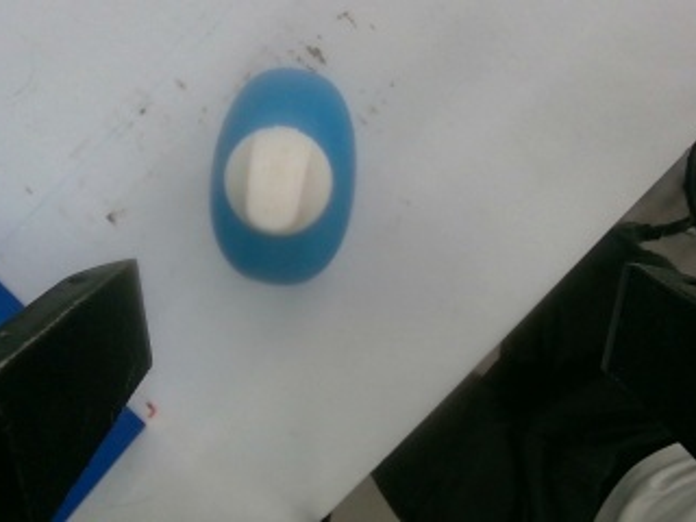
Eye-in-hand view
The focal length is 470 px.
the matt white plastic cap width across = 31 mm.
